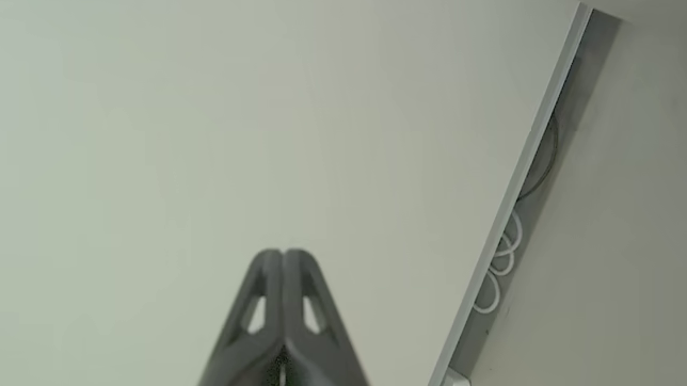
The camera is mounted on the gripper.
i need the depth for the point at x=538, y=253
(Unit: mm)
804
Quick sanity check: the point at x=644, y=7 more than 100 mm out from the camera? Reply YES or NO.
YES.
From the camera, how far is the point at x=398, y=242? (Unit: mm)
755
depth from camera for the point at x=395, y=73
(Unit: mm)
668
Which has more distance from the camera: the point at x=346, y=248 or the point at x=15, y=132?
point at x=346, y=248
